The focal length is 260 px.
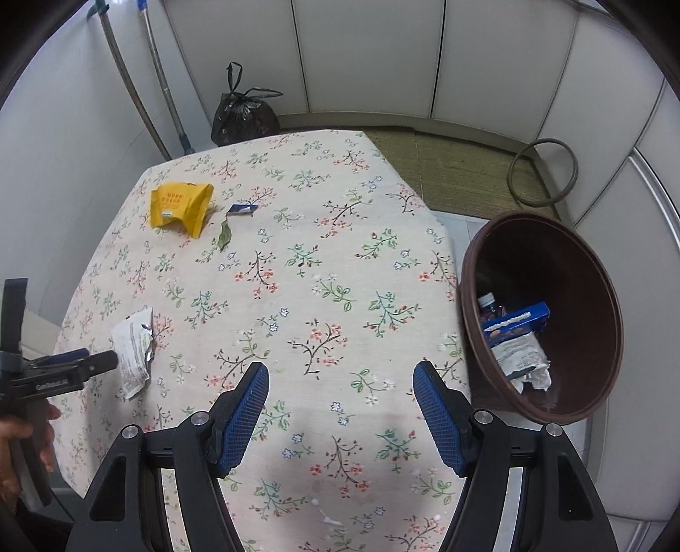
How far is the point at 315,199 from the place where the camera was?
31.3cm

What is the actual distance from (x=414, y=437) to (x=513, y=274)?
30.9 centimetres

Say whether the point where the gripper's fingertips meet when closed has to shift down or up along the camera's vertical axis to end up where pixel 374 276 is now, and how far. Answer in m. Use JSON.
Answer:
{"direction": "up", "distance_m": 0.059}

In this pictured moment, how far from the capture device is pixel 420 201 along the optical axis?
30.8 cm

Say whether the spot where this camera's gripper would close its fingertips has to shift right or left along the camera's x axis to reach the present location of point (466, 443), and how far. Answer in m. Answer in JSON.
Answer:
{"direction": "right", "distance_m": 0.037}

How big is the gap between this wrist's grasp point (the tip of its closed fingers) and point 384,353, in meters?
0.11

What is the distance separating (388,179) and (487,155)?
0.68 metres

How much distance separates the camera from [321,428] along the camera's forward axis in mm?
211

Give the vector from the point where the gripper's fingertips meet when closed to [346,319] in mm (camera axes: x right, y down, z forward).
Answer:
(3, -16, 120)

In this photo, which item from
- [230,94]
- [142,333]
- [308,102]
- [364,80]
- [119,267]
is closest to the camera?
[142,333]

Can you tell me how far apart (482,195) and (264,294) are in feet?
2.19

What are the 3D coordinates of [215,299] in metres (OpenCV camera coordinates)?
(-0.140, 0.001, 0.268)

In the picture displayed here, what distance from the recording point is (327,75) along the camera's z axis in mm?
574

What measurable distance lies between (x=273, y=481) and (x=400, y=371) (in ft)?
0.52

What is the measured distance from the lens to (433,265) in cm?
26.5

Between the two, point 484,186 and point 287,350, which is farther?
point 484,186

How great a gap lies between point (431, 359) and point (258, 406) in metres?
0.17

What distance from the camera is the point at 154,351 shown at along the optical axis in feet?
0.81

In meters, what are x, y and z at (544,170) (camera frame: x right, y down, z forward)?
(0.687, -0.437, 0.612)

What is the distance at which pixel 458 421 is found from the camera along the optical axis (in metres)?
0.07

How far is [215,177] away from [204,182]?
0.063ft

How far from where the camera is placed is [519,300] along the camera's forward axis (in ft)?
1.29

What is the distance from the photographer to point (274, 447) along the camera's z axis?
0.672ft

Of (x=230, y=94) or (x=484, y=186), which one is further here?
(x=484, y=186)

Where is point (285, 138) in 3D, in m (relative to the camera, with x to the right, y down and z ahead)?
(-0.095, -0.272, 0.378)

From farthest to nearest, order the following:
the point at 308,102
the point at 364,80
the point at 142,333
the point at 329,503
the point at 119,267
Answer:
the point at 308,102 > the point at 364,80 > the point at 119,267 > the point at 142,333 > the point at 329,503

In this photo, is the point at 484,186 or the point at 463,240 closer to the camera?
the point at 463,240
